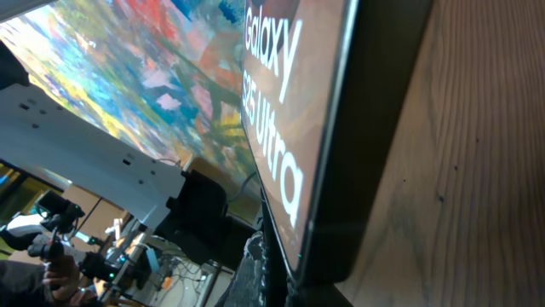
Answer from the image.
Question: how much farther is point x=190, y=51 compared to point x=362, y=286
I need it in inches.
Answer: 26.8 inches

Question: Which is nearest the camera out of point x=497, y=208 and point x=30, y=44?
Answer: point x=497, y=208

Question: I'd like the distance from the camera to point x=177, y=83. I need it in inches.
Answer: 43.4 inches

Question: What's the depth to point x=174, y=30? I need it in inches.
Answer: 34.9 inches

